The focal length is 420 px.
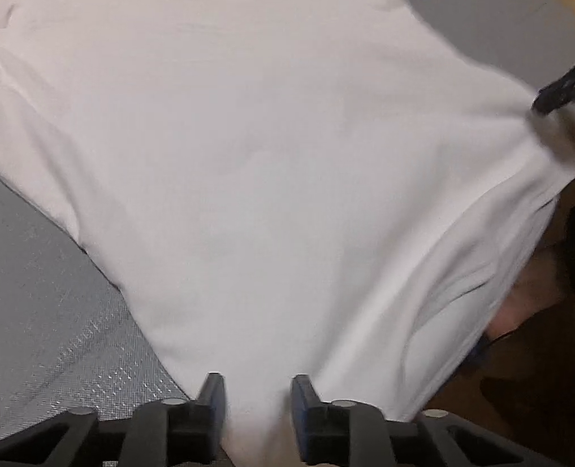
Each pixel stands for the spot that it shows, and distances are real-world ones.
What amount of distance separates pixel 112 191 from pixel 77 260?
0.150ft

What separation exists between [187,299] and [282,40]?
0.232 metres

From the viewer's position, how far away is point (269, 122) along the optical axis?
275 mm

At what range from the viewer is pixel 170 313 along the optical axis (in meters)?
0.211

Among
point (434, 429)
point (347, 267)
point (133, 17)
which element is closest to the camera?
point (434, 429)

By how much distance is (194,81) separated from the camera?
29.0 centimetres

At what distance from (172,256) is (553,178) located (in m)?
0.293

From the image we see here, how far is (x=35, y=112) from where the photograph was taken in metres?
0.258

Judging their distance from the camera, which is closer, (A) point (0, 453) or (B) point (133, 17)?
(A) point (0, 453)

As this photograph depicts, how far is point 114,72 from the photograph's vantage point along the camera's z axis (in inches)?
11.26

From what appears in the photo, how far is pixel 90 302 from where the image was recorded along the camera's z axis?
21.5 centimetres

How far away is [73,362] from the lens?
0.648 feet

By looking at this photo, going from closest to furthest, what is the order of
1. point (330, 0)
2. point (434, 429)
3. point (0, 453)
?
point (0, 453), point (434, 429), point (330, 0)

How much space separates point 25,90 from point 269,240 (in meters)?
0.226

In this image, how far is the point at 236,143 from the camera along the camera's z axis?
10.40 inches

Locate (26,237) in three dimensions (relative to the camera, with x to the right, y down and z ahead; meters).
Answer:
(-0.157, -0.002, 0.222)

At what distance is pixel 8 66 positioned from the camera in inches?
10.98

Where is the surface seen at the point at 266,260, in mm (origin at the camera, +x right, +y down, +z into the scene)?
(-11, 14, 225)

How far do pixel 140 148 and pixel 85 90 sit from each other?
0.077 meters

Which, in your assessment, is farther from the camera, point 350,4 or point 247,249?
point 350,4

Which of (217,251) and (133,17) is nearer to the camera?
(217,251)

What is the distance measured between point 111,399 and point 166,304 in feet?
0.194

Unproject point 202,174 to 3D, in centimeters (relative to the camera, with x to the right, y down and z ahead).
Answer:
(-5.1, -3.6, 25.0)
